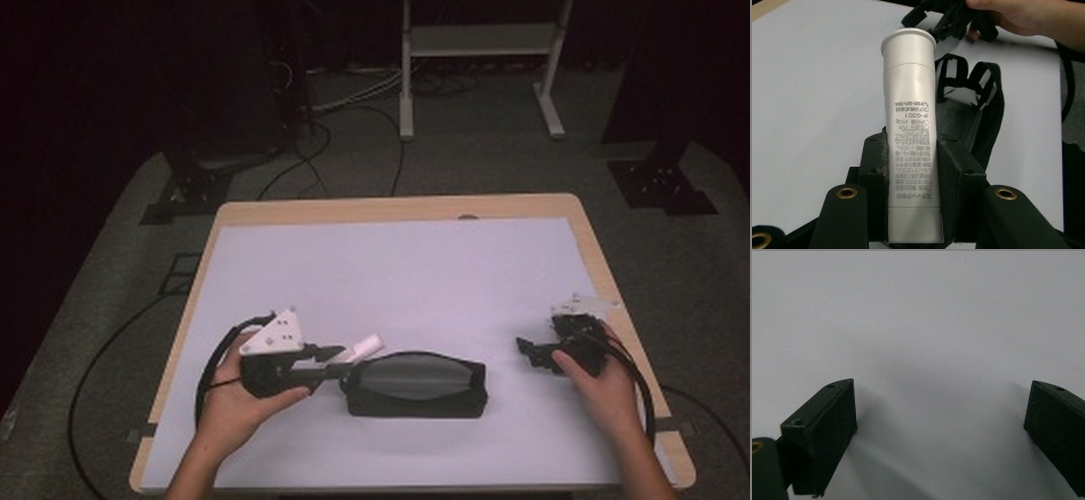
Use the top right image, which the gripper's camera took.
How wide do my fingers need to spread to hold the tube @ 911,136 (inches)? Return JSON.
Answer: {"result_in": 0.8}
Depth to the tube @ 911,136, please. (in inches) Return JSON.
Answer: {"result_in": 3.8}
